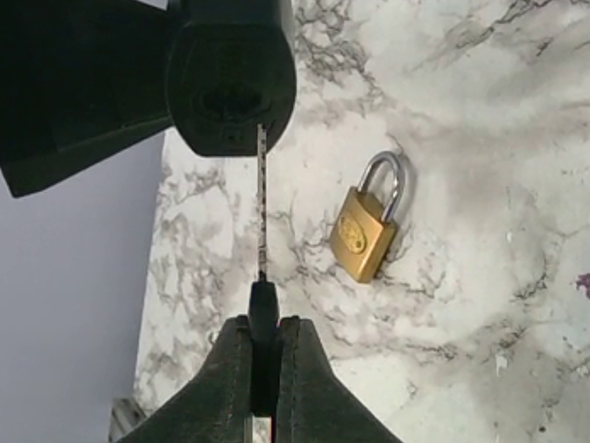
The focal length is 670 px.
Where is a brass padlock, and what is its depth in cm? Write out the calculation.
Pixel: (365, 226)
Edge pixels: (347, 271), (396, 155)
Apparent span = √((396 − 347)² + (271 − 155)²) = 126 px
Actual span ≈ 5.8 cm
Distance = focal length × actual span ÷ apparent span = 670 × 5.8 ÷ 126 = 30.8 cm
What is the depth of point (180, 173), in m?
0.593
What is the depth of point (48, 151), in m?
0.173
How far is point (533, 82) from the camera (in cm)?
23.4
